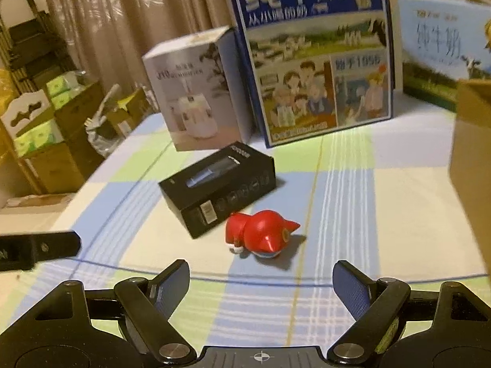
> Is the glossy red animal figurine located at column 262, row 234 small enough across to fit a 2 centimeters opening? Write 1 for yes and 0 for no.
0
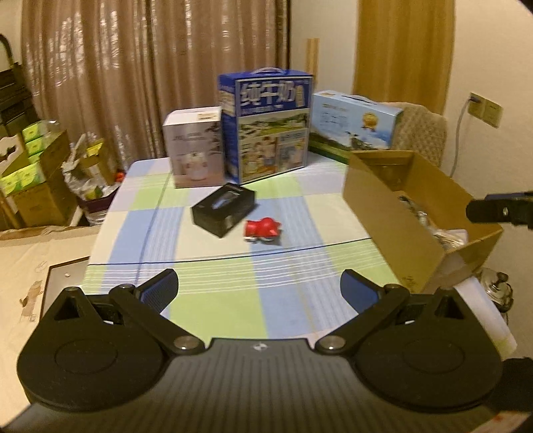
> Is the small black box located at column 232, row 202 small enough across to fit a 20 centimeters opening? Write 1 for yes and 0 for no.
1
